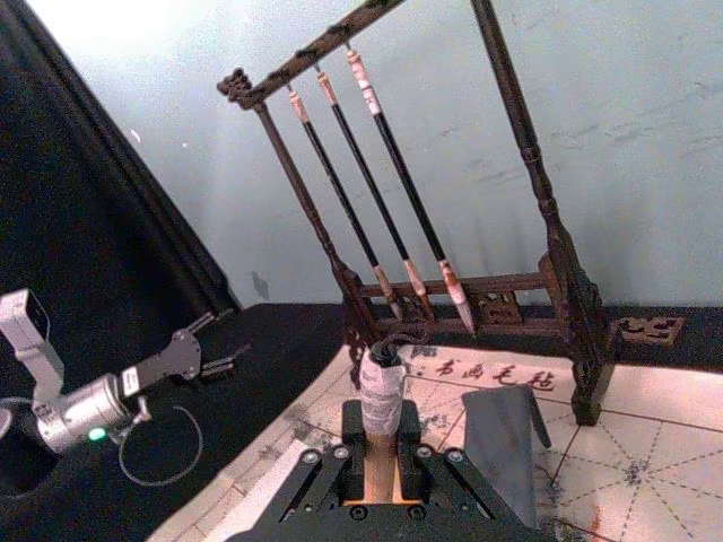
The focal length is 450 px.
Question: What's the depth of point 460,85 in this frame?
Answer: 0.432 meters from the camera.

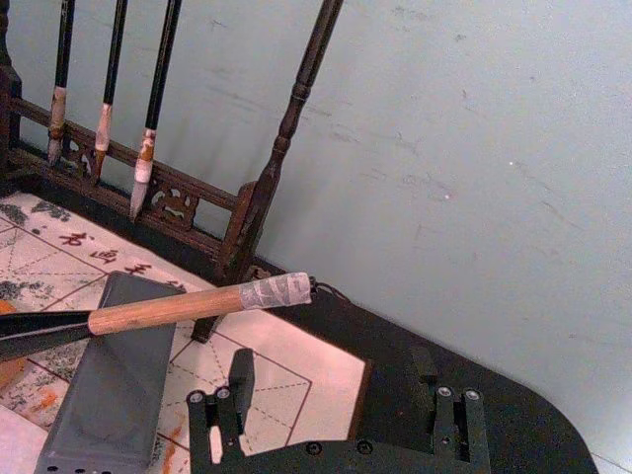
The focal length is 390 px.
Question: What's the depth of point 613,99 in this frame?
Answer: 0.317 meters from the camera.

